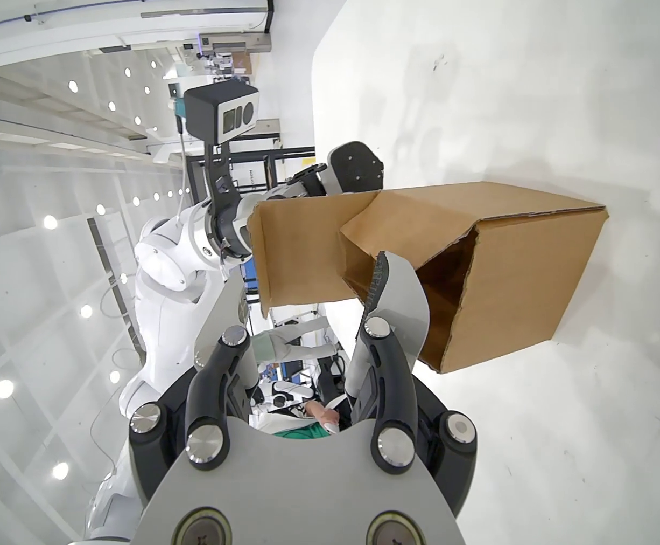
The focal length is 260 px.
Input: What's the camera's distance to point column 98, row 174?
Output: 169in
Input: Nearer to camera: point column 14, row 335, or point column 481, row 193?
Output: point column 481, row 193
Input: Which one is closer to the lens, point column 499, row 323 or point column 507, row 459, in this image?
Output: point column 499, row 323
